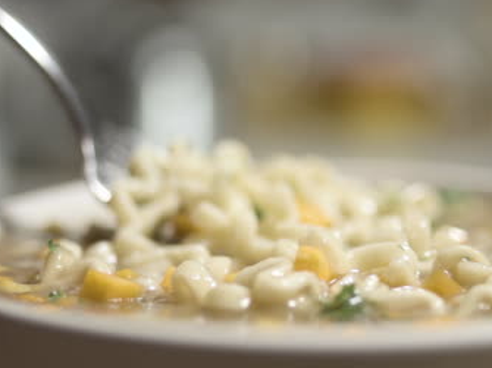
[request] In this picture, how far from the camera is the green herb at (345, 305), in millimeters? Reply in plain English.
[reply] Its depth is about 269 millimeters.
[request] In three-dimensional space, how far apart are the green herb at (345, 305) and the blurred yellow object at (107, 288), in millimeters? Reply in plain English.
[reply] Best guess: 59 millimeters.
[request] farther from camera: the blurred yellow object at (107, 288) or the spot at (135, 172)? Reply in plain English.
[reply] Looks like the spot at (135, 172).
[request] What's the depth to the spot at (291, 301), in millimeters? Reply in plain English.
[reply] Its depth is about 277 millimeters.
